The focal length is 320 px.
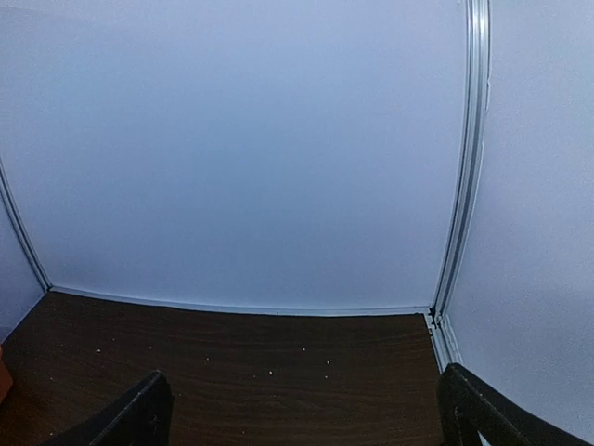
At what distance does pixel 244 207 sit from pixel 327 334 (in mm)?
316

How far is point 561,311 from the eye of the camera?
0.270m

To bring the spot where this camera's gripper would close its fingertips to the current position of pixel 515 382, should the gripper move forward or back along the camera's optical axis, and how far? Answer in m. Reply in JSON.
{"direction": "forward", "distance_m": 0.246}

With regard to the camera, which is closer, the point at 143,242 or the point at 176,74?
the point at 176,74

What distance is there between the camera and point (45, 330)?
62.1 cm

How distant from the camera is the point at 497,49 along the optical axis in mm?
383

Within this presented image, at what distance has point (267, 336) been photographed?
640mm

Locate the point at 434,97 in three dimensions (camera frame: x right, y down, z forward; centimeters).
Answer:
(23.3, -21.7, 48.9)

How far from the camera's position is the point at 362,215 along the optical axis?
603 mm

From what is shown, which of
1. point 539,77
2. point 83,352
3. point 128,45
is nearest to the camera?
point 539,77

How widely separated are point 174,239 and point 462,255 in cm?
62.2

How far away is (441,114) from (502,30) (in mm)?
191

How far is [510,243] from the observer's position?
401 millimetres

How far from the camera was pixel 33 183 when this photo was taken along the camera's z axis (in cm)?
63.6

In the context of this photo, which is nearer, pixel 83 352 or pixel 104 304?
pixel 83 352

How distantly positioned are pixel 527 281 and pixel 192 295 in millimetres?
706

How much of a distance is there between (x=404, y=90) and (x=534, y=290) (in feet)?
1.237

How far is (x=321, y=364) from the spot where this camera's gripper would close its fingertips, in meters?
0.528

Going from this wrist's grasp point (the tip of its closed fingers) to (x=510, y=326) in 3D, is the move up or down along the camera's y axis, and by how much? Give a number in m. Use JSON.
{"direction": "down", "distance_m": 0.103}

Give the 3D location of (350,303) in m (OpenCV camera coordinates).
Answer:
(0.112, 0.188, 0.703)

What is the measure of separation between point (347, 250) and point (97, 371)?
2.002 ft

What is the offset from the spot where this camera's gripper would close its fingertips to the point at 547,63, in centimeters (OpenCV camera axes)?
(30.2, -24.9, 18.0)

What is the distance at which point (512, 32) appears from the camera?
0.331 m

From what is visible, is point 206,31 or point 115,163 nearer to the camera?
point 206,31

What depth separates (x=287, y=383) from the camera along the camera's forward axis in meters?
0.532

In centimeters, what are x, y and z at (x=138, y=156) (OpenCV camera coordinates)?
(-33.7, -13.4, 58.4)

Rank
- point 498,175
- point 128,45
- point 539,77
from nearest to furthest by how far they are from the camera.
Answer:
point 539,77 → point 498,175 → point 128,45
